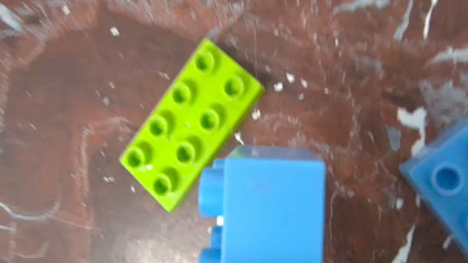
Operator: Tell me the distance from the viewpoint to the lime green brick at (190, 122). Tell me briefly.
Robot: Around 0.151 meters.
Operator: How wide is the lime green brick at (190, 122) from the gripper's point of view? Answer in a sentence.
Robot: My estimate is 0.033 meters.
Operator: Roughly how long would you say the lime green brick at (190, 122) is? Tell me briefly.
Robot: 0.063 meters.
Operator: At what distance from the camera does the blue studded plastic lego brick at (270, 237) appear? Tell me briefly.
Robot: Close to 0.068 meters.
